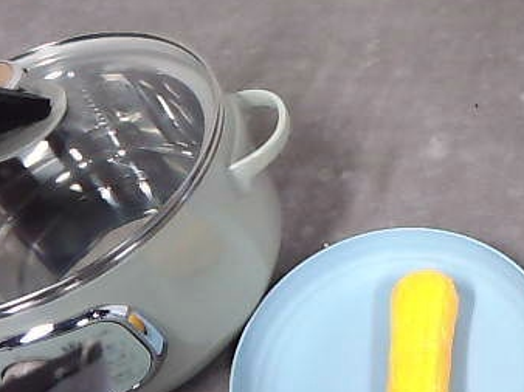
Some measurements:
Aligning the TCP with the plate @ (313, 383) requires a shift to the left.
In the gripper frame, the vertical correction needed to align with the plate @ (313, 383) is 180mm down.
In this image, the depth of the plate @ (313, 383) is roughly 440mm.
